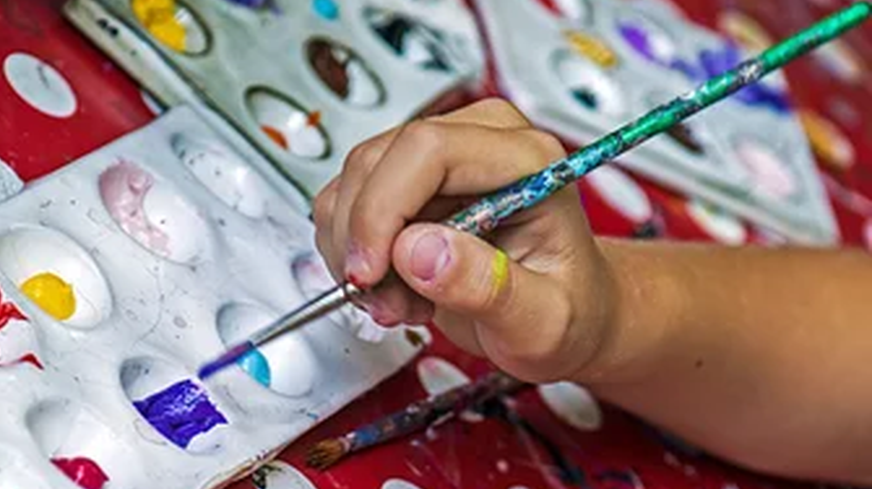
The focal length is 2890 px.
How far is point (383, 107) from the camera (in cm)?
88.7
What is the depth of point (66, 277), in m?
0.738
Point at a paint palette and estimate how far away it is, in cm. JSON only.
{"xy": [272, 35], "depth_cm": 88.2}
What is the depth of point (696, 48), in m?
1.051
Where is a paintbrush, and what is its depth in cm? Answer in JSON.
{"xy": [412, 420], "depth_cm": 79.9}
